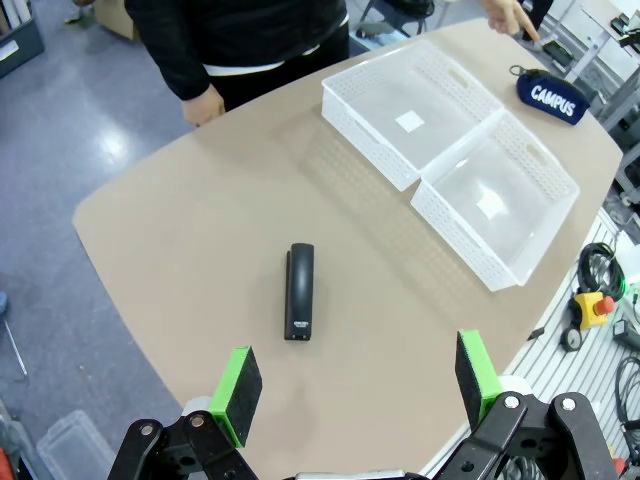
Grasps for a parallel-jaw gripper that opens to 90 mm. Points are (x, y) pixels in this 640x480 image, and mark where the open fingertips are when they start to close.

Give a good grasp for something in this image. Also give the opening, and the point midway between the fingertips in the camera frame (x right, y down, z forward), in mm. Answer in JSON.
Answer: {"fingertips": [[279, 293], [317, 295]], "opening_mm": 48, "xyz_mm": [-27, 61, 445]}

